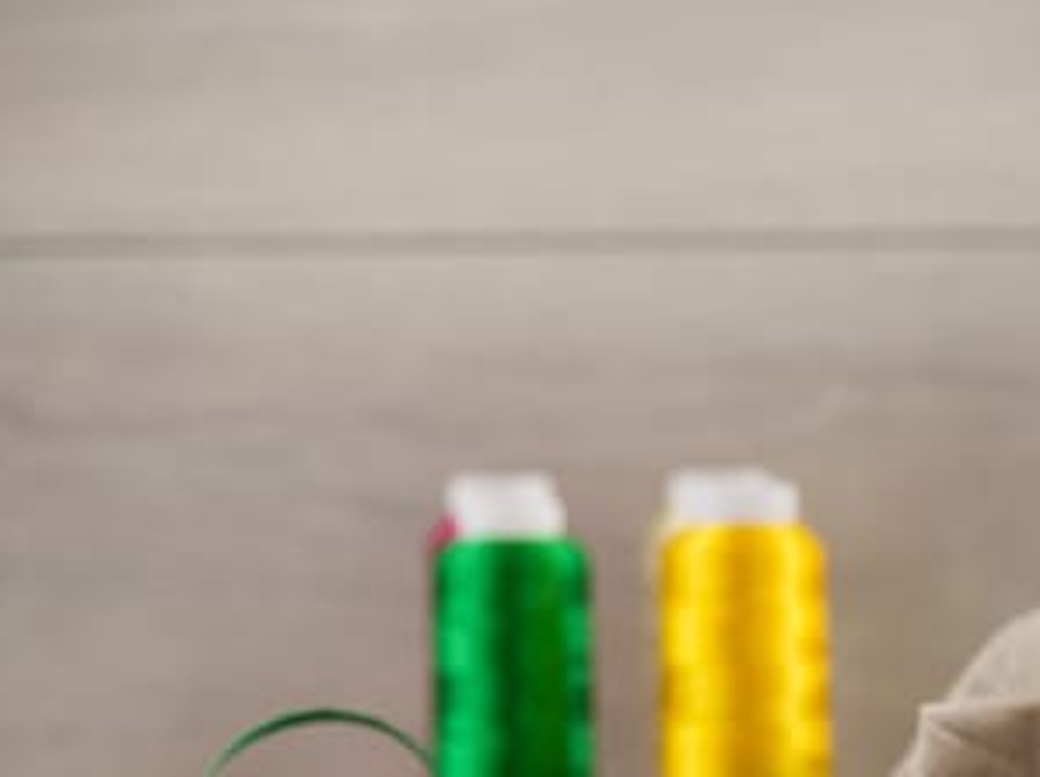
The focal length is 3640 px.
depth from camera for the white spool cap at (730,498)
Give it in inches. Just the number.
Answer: 34.0
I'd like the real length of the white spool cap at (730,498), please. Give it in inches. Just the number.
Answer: 1.2
